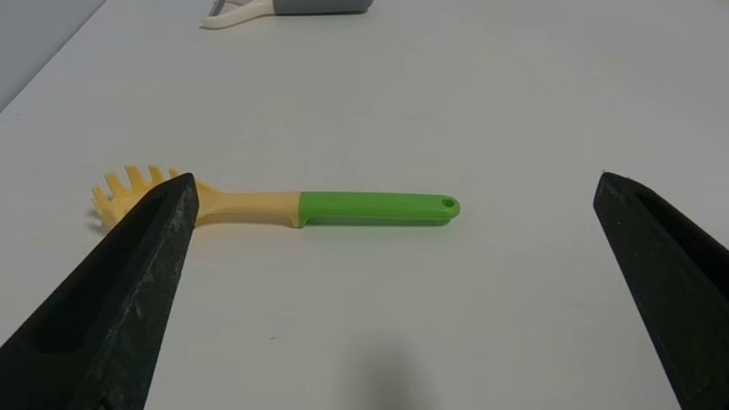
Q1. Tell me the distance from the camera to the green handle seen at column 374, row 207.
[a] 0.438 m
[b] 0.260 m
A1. b

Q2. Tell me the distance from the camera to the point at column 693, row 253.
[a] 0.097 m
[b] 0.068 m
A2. a

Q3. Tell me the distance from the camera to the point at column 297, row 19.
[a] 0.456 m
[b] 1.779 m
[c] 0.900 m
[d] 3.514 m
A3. a

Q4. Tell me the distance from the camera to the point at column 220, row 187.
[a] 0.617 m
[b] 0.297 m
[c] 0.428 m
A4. b

